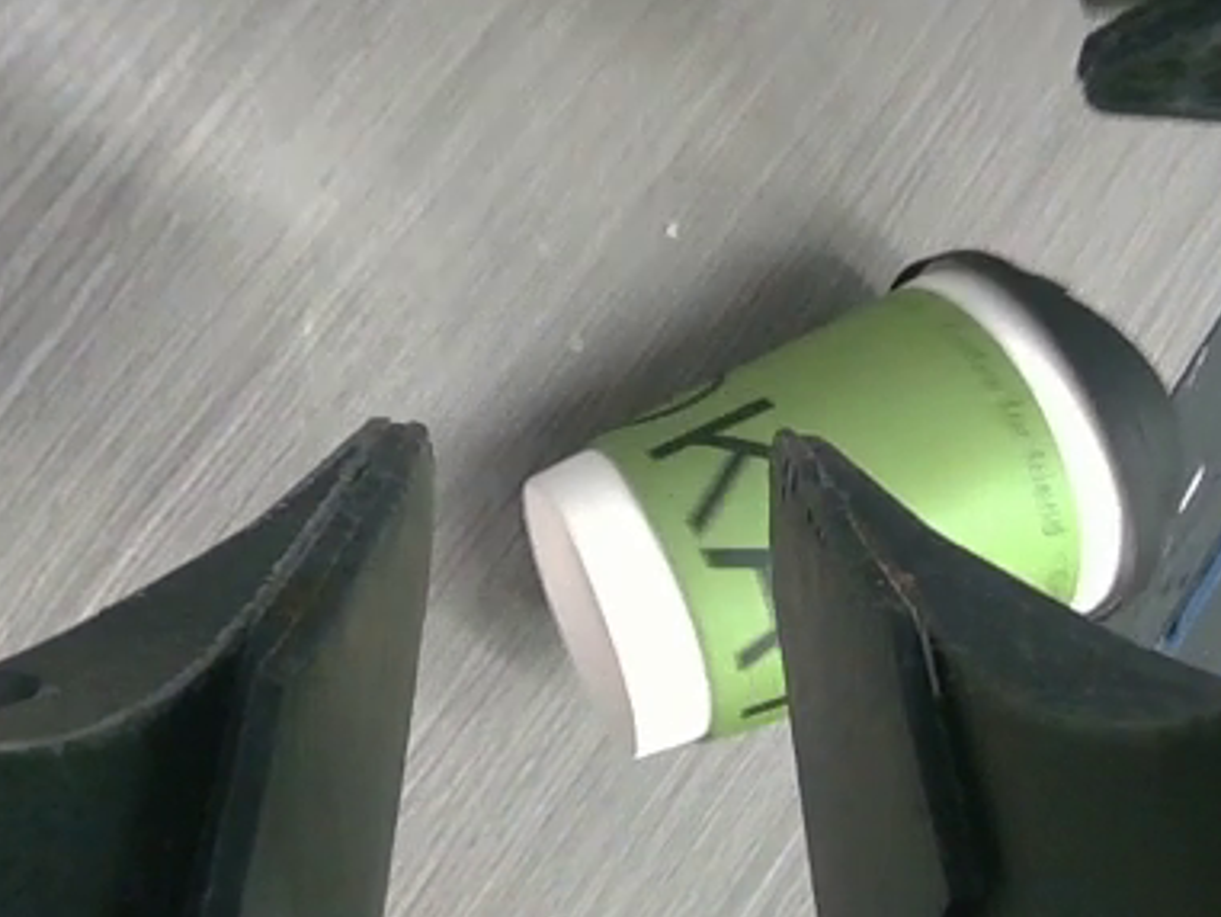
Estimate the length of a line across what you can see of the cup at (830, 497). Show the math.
Real size ~ 13.3 cm
Opposite edges: (545, 591), (1163, 388)
Size in the image = sqrt((1163 - 545)**2 + (591 - 388)**2) = 650 px
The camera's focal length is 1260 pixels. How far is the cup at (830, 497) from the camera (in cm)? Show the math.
Depth = focal length * real size / size in the image = 1260 * 13.3 / 650 = 25.8 cm
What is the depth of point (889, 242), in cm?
32.1
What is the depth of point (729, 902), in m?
0.330
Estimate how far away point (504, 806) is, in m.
0.292
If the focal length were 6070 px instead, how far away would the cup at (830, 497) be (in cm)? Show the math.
Depth = focal length * real size / size in the image = 6070 * 13.3 / 650 = 124.2 cm
